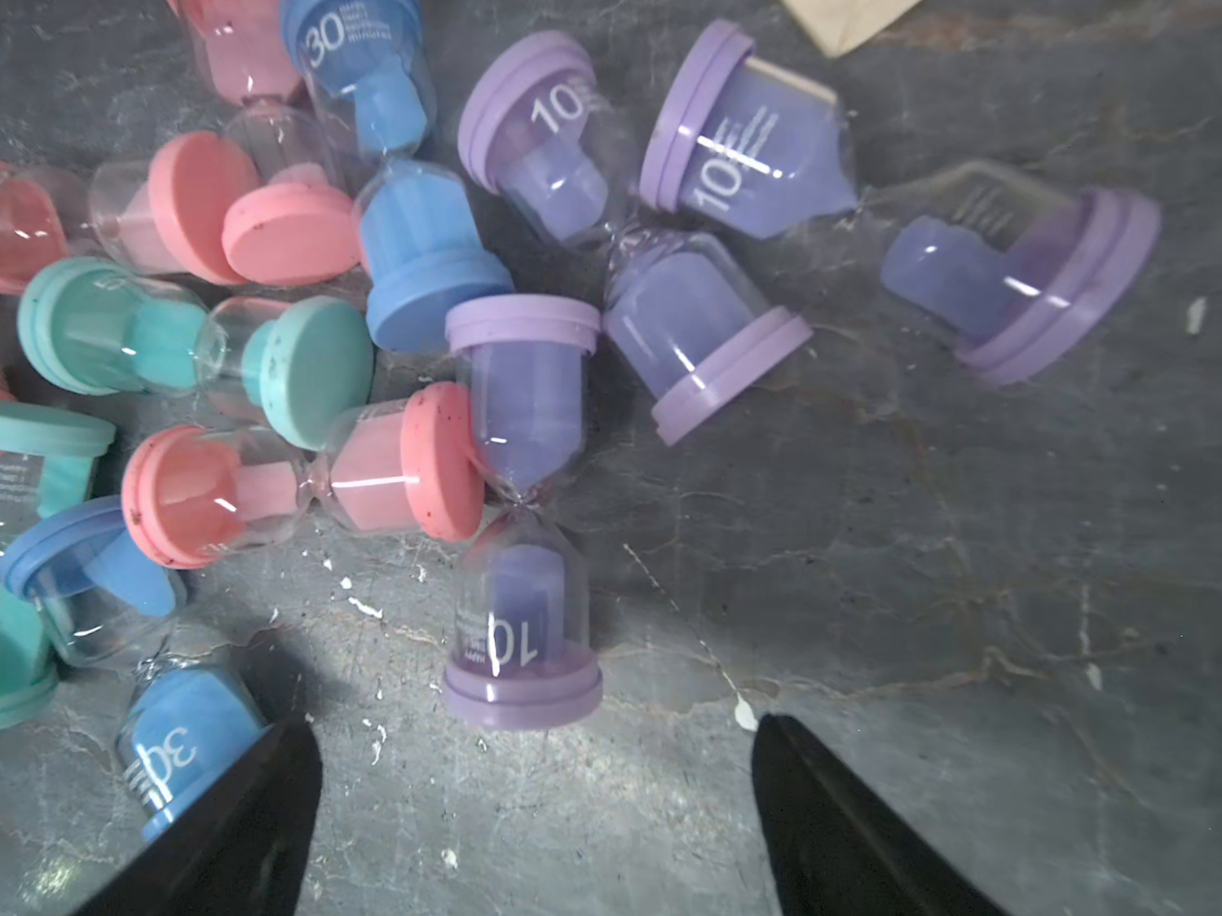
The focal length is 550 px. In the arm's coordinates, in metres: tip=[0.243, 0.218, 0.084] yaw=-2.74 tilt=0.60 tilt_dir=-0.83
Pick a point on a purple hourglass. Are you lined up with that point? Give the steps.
Purple hourglass: pixel (519, 608)
Going straight down, the gripper lands at: (579, 666)
Gap right in the picture ≈ -0.014 m
Gap up in the picture ≈ 0.013 m
Picture right, in the arm's axes = (cos(yaw), sin(yaw)) = (cos(-2.74), sin(-2.74)) = (-0.920, -0.391)
Picture up, in the arm's axes = (-sin(yaw), cos(yaw)) = (0.391, -0.920)
Move = gap right × picture right + gap up × picture up = -0.014 × (-0.920, -0.391) + 0.013 × (0.391, -0.920) = (0.018, -0.006) m
New position = tip + move = (0.243, 0.218) + (0.018, -0.006) = (0.261, 0.212) m
Distance to move = √(0.018² + (-0.006)²) = 0.019 m
Lined up (within 0.02 m)? 0.019 < 0.02, so yes
